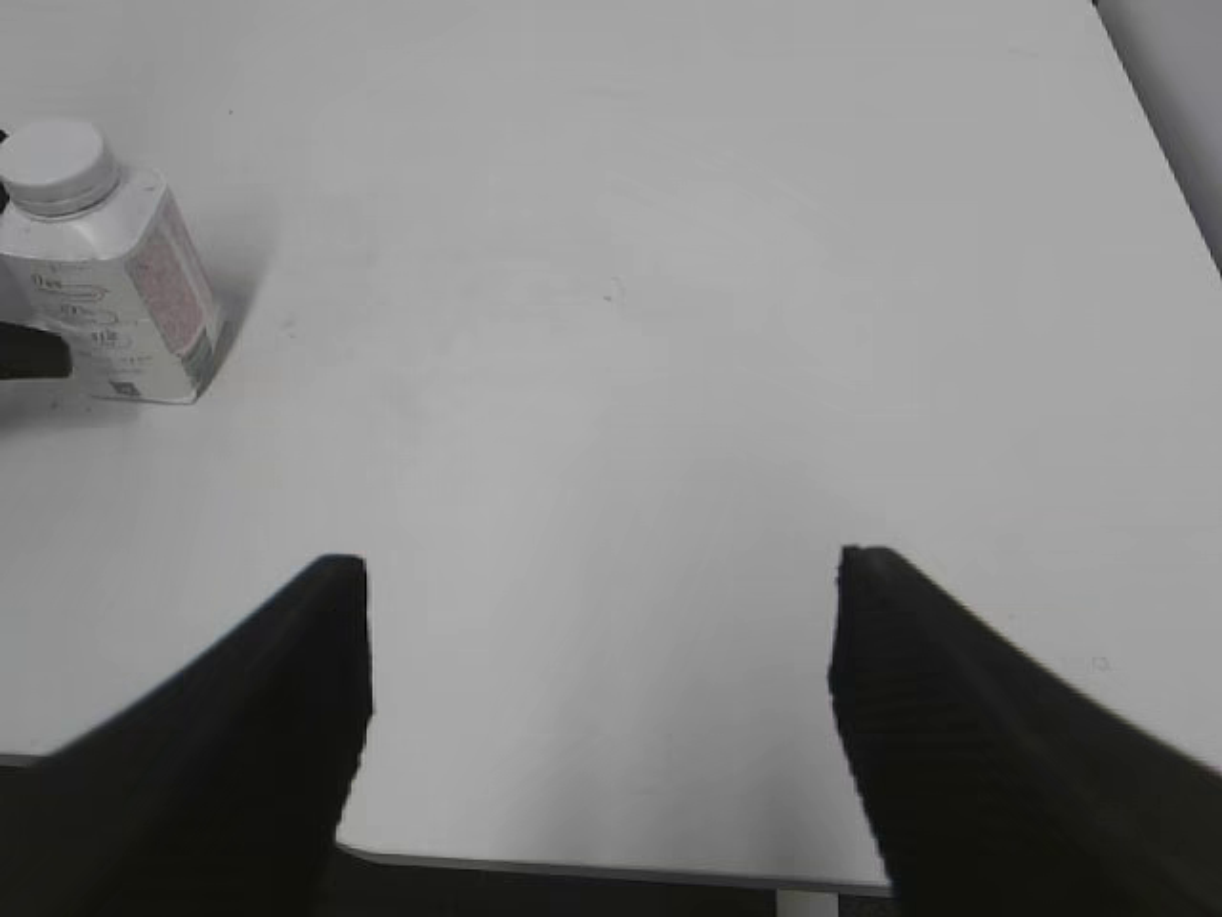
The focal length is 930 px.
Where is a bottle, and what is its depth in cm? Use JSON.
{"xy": [115, 289], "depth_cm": 37.5}
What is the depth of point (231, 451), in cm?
42.2
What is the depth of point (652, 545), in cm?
39.6
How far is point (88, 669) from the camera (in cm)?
36.0
